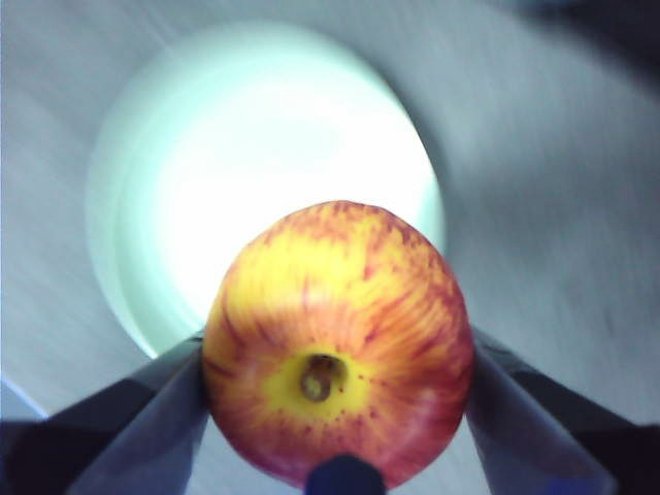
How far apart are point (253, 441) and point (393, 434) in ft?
0.117

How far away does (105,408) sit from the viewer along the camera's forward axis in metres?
0.096

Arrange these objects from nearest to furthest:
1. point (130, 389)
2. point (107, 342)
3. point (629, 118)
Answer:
point (130, 389)
point (629, 118)
point (107, 342)

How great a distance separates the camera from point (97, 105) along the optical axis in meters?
0.314

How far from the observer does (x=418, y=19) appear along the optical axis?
0.281 metres

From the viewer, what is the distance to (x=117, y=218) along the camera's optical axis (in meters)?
0.291

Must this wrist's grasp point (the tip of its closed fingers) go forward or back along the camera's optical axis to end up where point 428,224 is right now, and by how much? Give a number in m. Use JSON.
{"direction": "forward", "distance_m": 0.121}

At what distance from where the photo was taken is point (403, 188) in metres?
0.263

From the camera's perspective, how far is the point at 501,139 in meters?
0.272

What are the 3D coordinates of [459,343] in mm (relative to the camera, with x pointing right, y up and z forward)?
(30, -24, 115)

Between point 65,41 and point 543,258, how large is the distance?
0.341 m

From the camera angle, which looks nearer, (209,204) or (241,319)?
(241,319)

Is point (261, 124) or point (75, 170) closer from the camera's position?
point (261, 124)

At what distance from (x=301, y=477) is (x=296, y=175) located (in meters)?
0.198

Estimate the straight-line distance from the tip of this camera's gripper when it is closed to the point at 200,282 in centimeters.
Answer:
18.1

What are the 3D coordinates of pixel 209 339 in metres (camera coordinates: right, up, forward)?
(-0.034, -0.025, 0.122)

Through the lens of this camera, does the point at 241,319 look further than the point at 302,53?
No

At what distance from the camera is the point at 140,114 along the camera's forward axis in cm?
30.3

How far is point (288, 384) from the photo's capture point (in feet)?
0.383

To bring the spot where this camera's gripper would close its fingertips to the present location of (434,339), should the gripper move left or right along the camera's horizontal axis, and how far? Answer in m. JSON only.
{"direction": "right", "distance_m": 0.023}

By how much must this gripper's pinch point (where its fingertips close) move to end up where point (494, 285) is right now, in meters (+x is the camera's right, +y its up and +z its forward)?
(0.091, 0.003, 0.137)

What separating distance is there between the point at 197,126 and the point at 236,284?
0.207 m

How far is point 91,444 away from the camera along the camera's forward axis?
0.087m

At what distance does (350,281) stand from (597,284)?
21.1cm

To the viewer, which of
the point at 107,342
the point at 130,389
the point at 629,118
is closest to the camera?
the point at 130,389

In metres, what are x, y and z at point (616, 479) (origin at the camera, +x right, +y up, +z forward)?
(0.049, -0.041, 0.082)
